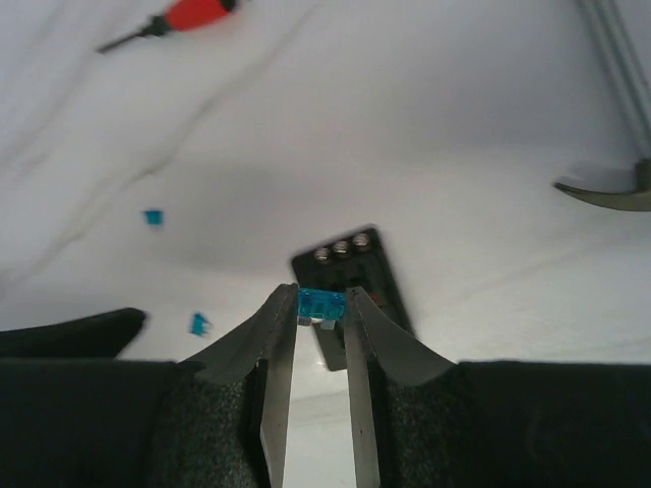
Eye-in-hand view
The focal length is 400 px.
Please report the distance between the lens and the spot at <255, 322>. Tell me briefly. From the viewpoint of this photo, the spot at <255, 322> is 10.3 cm away.
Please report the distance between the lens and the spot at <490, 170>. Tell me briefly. From the viewpoint of this photo, the spot at <490, 170> is 21.7 cm away.
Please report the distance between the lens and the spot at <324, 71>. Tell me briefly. From the viewpoint of this photo, the spot at <324, 71> is 25.5 cm away.
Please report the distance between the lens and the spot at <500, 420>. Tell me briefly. From the viewpoint of this photo, the spot at <500, 420> is 3.1 cm away.
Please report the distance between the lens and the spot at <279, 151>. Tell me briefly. From the viewpoint of this photo, the spot at <279, 151> is 28.0 cm away.
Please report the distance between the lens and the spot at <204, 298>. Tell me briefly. From the viewpoint of this photo, the spot at <204, 298> is 33.7 cm away.
